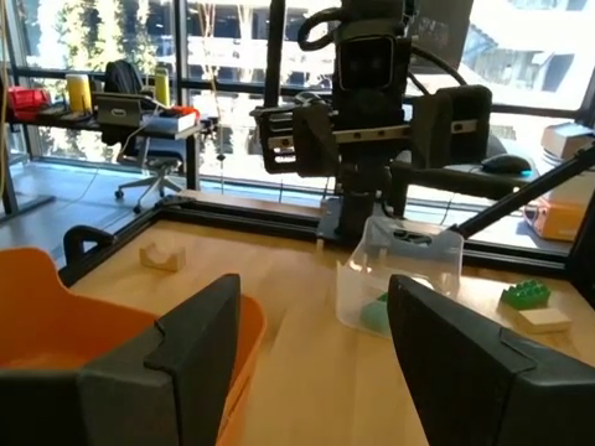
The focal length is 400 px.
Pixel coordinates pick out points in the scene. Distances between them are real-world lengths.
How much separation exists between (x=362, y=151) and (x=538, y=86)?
11.094ft

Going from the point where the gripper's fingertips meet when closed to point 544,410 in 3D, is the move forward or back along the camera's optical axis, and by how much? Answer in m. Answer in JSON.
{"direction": "back", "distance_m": 0.058}

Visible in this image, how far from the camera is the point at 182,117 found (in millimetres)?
2066

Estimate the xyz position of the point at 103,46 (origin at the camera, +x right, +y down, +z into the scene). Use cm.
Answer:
(-160.8, -146.2, 322.3)

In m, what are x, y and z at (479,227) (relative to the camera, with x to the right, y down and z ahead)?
(0.293, 0.007, 0.663)

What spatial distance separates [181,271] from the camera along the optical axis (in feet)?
1.93

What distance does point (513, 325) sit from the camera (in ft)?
1.78

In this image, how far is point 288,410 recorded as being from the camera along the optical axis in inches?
14.89

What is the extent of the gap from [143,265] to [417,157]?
429 millimetres

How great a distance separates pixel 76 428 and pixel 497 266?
74.2 cm

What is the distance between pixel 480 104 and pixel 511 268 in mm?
436

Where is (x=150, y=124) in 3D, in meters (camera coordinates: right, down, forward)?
(-0.745, -0.498, 1.990)

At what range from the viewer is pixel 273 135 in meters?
0.35

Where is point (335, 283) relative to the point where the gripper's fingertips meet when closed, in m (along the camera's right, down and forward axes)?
(0.051, 0.069, 0.488)

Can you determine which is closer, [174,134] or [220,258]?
[220,258]

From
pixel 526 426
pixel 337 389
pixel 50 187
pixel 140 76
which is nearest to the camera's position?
pixel 526 426

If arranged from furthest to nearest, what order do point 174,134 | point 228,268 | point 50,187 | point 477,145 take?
point 50,187 > point 174,134 > point 228,268 > point 477,145

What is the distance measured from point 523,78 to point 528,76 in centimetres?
3.6

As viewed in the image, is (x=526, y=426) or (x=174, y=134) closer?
(x=526, y=426)

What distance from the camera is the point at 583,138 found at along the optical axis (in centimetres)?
287.6

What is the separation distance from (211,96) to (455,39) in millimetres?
2423

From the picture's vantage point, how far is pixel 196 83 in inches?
128.16

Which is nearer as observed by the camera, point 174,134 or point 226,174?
point 174,134

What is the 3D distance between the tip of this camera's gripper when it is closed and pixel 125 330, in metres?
0.33

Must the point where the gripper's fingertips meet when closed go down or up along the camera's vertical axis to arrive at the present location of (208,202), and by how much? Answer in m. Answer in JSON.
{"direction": "up", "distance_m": 0.061}

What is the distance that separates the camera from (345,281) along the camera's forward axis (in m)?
0.49

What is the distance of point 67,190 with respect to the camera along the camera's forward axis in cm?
324.9
